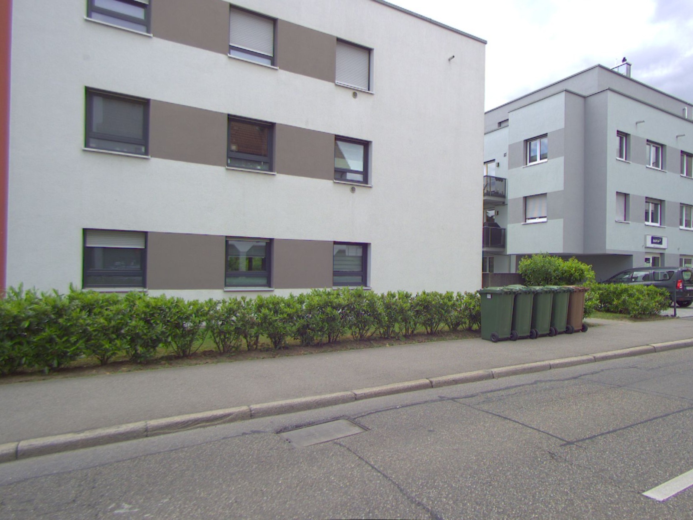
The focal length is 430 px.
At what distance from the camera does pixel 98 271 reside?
33.7ft

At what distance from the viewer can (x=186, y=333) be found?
6561mm

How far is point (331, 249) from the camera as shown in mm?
13006

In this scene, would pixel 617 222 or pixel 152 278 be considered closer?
pixel 152 278

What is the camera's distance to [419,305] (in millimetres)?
8710

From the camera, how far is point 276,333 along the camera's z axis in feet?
24.1

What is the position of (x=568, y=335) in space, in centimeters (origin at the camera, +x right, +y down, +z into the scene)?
(472, 154, 874)

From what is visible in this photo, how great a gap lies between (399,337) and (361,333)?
0.75m

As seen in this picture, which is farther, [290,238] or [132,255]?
[290,238]

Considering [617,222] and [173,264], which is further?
[617,222]

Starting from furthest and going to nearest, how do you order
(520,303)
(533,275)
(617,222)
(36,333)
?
(617,222), (533,275), (520,303), (36,333)

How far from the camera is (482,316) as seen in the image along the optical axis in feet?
28.2

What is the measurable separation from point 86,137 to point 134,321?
5.97 meters

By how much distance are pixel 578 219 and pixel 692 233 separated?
889cm

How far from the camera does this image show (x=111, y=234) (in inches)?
405

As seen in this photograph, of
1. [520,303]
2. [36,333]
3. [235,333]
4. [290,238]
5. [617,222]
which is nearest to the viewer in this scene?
[36,333]

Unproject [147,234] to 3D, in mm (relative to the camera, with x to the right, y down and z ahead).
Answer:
(-4699, -571, 10441)

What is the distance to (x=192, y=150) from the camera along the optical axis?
10886mm

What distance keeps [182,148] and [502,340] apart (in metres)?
8.59

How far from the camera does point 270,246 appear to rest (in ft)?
38.6

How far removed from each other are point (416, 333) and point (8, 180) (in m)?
8.91

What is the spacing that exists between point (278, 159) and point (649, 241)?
63.1 ft

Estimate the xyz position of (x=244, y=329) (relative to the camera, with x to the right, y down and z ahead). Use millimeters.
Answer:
(-1775, 1175, 7603)
